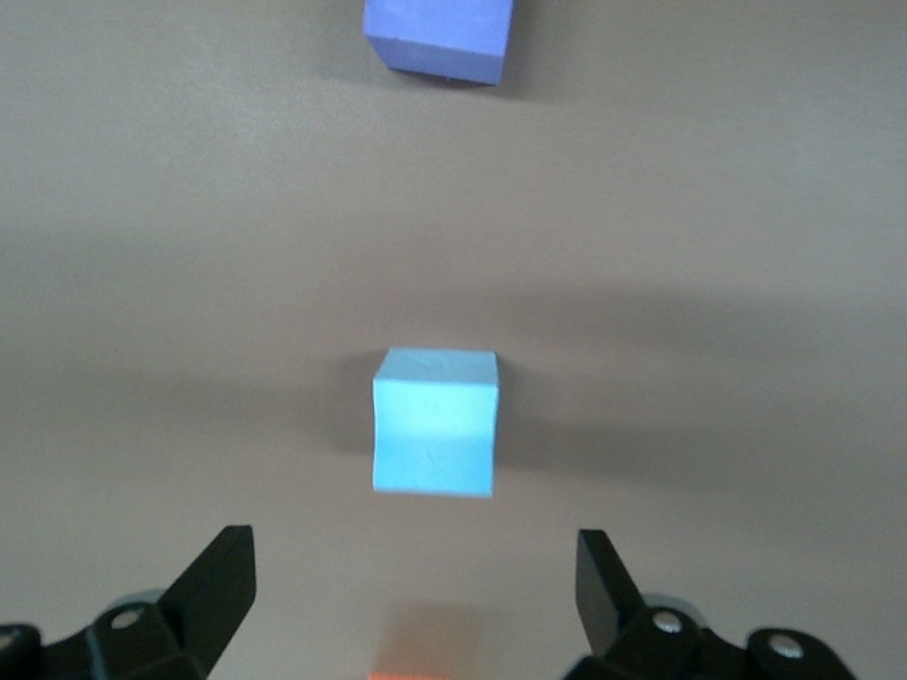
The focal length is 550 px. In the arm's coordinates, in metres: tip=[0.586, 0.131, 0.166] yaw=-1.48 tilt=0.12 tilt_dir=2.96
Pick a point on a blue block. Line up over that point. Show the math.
Blue block: at (435, 420)
Spot straight below the gripper: (439, 412)
Error right in the picture ~ -0.002 m
Error up in the picture ~ -0.004 m
Picture right, in the arm's axes = (cos(yaw), sin(yaw)) = (cos(-1.48), sin(-1.48)) = (0.091, -0.996)
Picture up, in the arm's axes = (-sin(yaw), cos(yaw)) = (0.996, 0.091)
Move = error right * picture right + error up * picture up = -0.002 * (0.091, -0.996) + (-0.004) * (0.996, 0.091) = (-0.004, 0.002) m
Target = tip + move = (0.586, 0.131) + (-0.004, 0.002) = (0.582, 0.133) m
Length of the move = sqrt((-0.004)**2 + 0.002**2) = 0.004 m
Lined up already (within 0.02 m)? 0.004 < 0.02, so yes
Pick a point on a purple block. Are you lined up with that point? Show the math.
Purple block: at (437, 37)
Spot straight below the gripper: (439, 412)
Error right in the picture ~ 0.002 m
Error up in the picture ~ 0.167 m
Picture right, in the arm's axes = (cos(yaw), sin(yaw)) = (cos(-1.48), sin(-1.48)) = (0.091, -0.996)
Picture up, in the arm's axes = (-sin(yaw), cos(yaw)) = (0.996, 0.091)
Move = error right * picture right + error up * picture up = 0.002 * (0.091, -0.996) + 0.167 * (0.996, 0.091) = (0.167, 0.013) m
Target = tip + move = (0.586, 0.131) + (0.167, 0.013) = (0.753, 0.144) m
Length of the move = sqrt(0.167**2 + 0.013**2) = 0.168 m
Lined up (within 0.02 m)? 0.168 >= 0.02, so no
